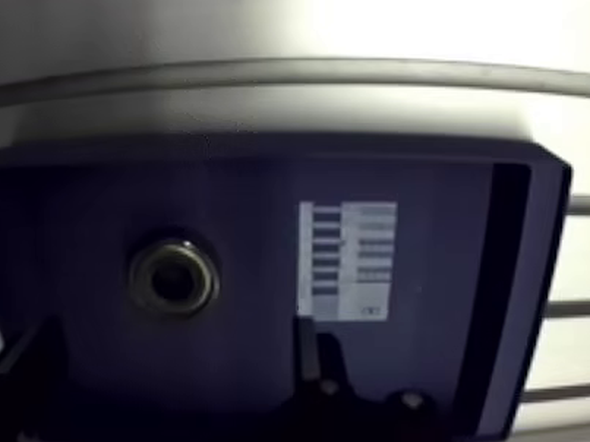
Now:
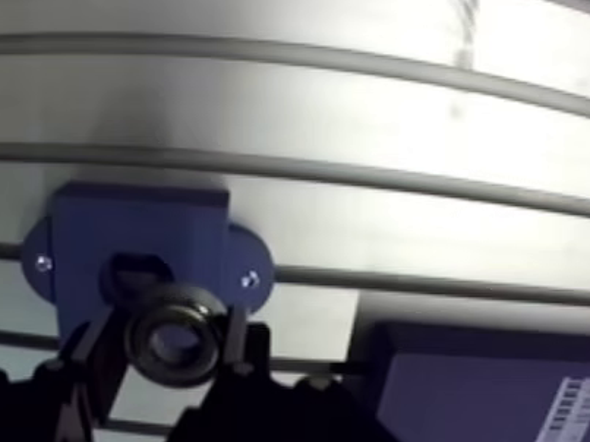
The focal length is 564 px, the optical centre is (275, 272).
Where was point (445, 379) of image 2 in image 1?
[103, 216]
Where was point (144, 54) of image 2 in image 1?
out of view
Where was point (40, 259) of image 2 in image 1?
out of view
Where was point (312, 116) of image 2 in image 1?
out of view
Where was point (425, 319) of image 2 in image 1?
[54, 136]
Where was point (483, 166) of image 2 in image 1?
out of view
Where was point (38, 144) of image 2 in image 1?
out of view
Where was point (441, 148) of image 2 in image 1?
out of view
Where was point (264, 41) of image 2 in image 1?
out of view
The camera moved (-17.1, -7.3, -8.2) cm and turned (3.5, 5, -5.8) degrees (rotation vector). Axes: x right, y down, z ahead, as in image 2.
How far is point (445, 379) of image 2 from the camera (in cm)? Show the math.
Same point in image 1: (103, 216)
Lens distortion: too large to triangulate
Depth: about 28.3 cm
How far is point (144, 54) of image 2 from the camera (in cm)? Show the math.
Same point in image 1: out of view, so can't triangulate
Depth: about 21.9 cm
